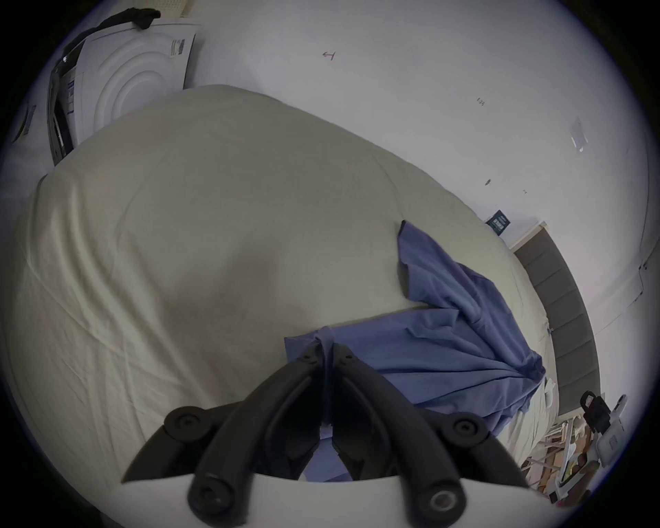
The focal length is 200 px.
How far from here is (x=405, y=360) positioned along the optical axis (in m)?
0.18

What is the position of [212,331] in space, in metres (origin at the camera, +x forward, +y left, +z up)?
(0.138, 0.099, -0.056)

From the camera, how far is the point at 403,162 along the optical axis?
67.8 cm

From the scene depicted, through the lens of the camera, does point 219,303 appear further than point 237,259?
No

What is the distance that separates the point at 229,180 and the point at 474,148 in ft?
3.40

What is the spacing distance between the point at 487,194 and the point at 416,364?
113.7 cm

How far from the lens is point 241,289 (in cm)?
16.8

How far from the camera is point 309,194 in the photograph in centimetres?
28.5

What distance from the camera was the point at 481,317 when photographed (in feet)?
0.85

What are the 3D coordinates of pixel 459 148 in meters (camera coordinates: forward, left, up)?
(0.680, -0.609, 0.551)

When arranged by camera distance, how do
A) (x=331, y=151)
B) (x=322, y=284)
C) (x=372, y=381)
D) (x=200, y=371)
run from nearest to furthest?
1. (x=372, y=381)
2. (x=200, y=371)
3. (x=322, y=284)
4. (x=331, y=151)

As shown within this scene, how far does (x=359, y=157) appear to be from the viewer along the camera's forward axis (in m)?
0.48

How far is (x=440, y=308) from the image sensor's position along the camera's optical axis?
23.2cm

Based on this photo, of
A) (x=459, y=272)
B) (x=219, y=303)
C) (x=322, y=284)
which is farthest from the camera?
(x=459, y=272)

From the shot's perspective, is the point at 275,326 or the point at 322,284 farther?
the point at 322,284

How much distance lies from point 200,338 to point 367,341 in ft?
0.51

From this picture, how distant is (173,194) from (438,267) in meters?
0.40

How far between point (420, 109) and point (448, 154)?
0.25 meters

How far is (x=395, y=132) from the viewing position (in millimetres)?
699

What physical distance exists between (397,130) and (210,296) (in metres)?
0.91

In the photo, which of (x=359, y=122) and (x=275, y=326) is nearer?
(x=275, y=326)

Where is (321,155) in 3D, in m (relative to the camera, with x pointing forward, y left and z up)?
(0.387, 0.019, 0.241)

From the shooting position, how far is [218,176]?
23.0cm
